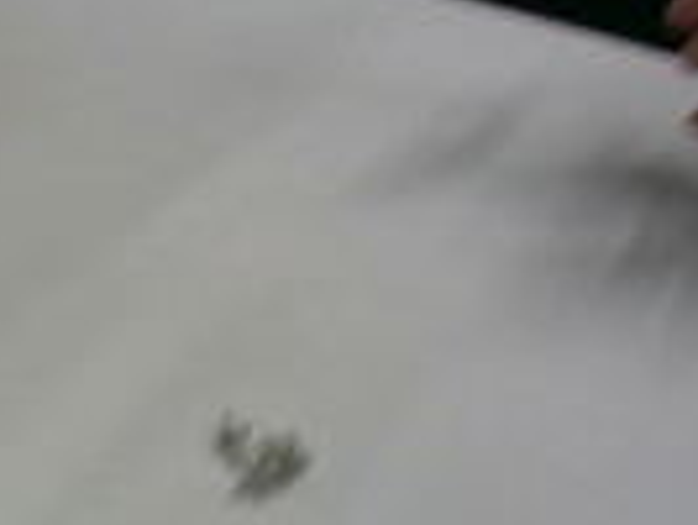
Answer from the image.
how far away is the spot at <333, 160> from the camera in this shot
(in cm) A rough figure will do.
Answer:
47 cm
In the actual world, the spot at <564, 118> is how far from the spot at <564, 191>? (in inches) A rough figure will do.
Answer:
3 in
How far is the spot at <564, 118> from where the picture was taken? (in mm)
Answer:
553 mm
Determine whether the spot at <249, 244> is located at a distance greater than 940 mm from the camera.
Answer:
No
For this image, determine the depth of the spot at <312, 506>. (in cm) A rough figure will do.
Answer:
31 cm
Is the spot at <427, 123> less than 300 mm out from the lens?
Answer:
No
